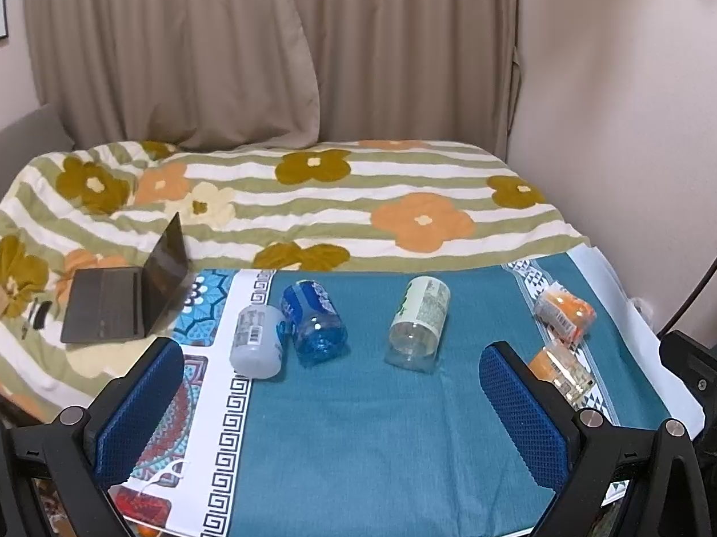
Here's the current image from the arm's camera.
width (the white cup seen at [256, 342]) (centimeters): 5.6
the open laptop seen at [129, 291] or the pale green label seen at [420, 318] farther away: open laptop
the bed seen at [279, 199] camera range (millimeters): 1086
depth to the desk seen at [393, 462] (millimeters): 307
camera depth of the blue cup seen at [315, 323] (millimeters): 394
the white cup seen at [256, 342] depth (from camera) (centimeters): 37.2
